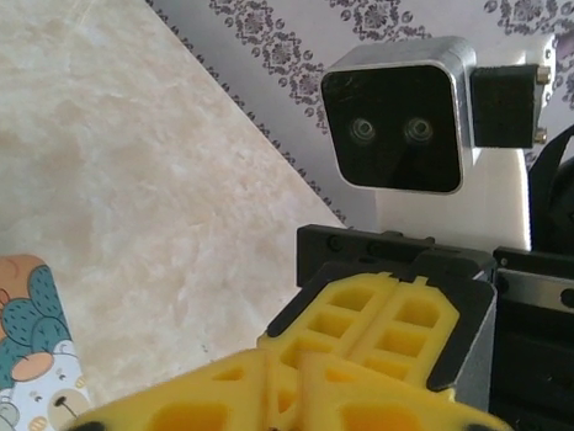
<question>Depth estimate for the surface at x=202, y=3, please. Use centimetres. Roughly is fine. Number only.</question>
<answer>71</answer>
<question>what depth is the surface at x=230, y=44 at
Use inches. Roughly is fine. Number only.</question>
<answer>28</answer>
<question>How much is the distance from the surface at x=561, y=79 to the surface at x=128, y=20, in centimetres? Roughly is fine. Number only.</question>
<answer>54</answer>
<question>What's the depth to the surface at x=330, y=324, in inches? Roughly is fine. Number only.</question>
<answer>5</answer>
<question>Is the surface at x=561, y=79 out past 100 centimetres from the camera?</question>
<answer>No.</answer>
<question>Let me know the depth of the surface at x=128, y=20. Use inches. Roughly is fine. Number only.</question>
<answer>24</answer>
